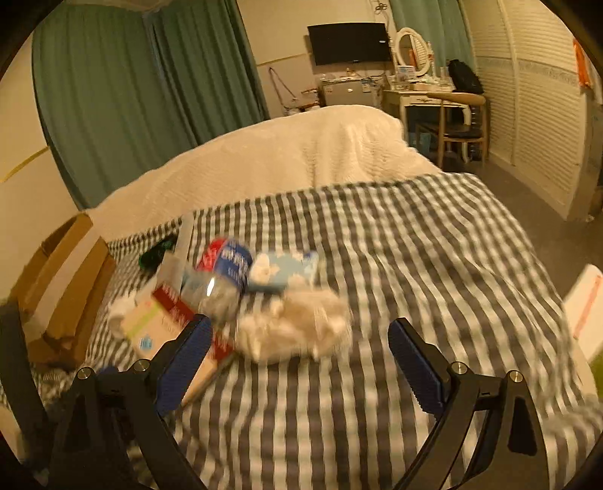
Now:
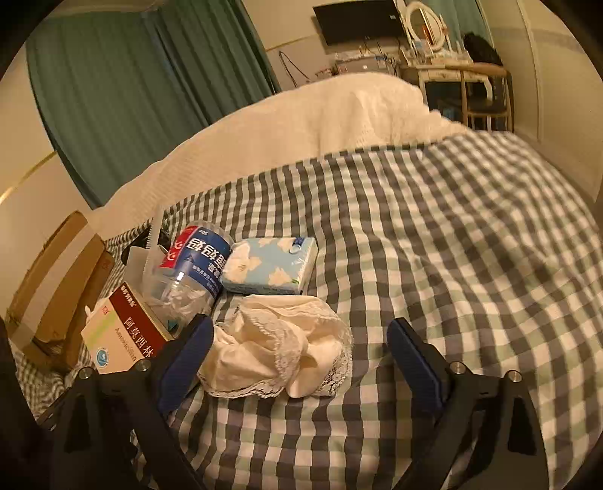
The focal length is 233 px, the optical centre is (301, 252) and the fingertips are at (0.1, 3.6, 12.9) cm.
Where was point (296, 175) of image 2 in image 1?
[298, 201]
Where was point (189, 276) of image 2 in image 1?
[223, 277]
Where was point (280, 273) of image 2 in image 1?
[296, 277]
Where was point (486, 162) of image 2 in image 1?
[446, 199]
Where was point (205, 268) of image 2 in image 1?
[235, 272]
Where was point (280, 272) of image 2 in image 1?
[296, 276]
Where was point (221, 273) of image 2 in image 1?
[248, 276]
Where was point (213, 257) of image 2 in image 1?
[242, 263]
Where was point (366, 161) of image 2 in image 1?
[355, 195]
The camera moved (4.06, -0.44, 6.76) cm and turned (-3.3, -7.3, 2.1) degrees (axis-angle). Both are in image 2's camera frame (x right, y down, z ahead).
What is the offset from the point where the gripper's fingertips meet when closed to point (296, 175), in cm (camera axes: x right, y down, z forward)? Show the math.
In image 1: (298, 201)
Lens distortion: small
With the camera's turn undone = (298, 201) rotated by (3.3, 7.3, -2.1) degrees = (326, 186)
Disparity in x = 326 - 296 = 30 px
Pixels from centre = 326 - 301 = 25 px
Depth = (focal length × move right - pixels from centre × move ahead) / disparity = (233 × 4.06 - 25 × 6.76) / 30 = (945.98 - 169) / 30 = 776.98 / 30 = 25.9 cm
Right of the camera ≈ -0.6 cm
Down from the camera ≈ -9.0 cm
Offset = (right, down, depth) - fingertips = (-0.6, -9.0, 25.9) - (0.1, 3.6, 12.9) = (-0.7, -12.6, 13.0) cm
Would closing now pinch that exact spot? no
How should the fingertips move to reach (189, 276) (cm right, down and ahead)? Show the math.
In image 1: (223, 277)
Lens distortion: too large to triangulate
Estimated depth ≈ 16.6 cm
Right of the camera ≈ -8.7 cm
Down from the camera ≈ 1.8 cm
Offset = (right, down, depth) - fingertips = (-8.7, 1.8, 16.6) - (0.1, 3.6, 12.9) = (-8.8, -1.8, 3.7) cm
Would closing now pinch that exact spot? no
